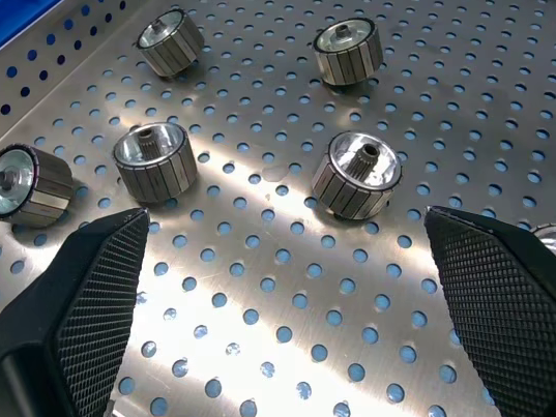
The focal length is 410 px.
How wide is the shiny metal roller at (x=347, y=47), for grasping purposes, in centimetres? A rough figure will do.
About 4 centimetres.

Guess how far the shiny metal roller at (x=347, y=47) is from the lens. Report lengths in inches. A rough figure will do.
About 9 inches.

